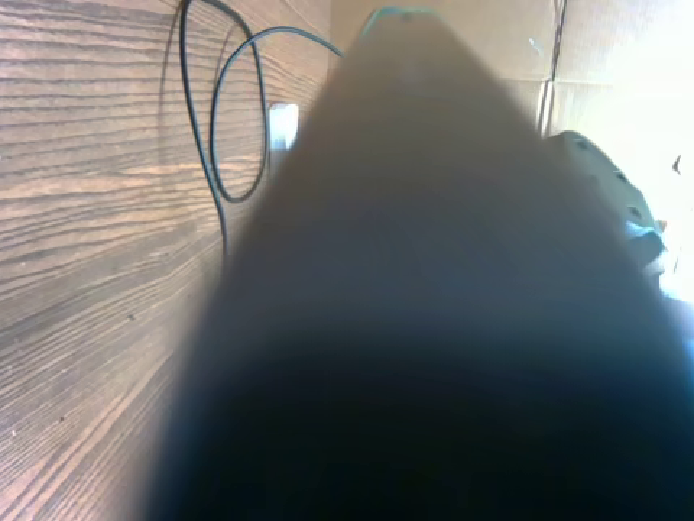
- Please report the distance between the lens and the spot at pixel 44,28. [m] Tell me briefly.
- It's roughly 0.252 m from the lens.
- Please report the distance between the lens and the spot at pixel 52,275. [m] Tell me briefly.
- It's roughly 0.275 m from the lens.
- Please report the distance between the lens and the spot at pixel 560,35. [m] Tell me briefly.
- It's roughly 0.874 m from the lens.
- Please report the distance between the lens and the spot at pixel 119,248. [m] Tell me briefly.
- It's roughly 0.335 m from the lens.
